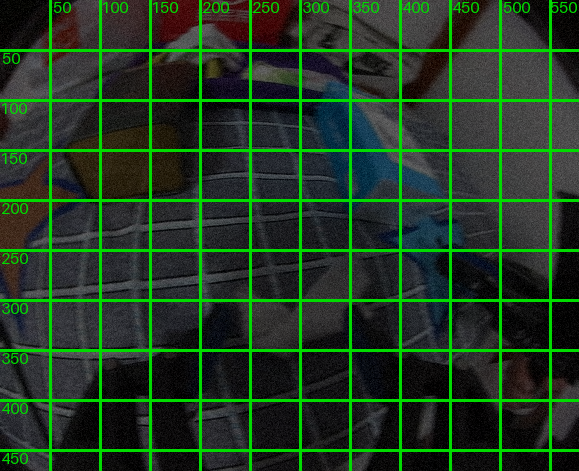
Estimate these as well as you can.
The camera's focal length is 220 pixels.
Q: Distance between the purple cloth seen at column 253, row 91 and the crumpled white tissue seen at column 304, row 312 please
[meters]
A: 0.219
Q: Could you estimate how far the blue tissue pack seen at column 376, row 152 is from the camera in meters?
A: 0.144
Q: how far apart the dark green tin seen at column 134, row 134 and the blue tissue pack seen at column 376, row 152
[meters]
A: 0.160
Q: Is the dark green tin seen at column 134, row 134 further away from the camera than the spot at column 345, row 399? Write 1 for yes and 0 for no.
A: 0
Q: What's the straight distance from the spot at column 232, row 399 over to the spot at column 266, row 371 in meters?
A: 0.026
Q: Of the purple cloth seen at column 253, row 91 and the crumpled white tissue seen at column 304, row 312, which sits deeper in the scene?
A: purple cloth
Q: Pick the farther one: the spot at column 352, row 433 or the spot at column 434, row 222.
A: spot at column 434, row 222
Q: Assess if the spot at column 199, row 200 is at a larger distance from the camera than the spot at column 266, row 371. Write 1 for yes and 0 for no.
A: 1
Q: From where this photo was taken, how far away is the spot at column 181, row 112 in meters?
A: 0.103
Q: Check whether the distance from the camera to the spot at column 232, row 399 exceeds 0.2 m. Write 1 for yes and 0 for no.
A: 0
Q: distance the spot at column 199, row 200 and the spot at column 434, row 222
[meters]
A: 0.256
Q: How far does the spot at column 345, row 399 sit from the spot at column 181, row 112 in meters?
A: 0.206
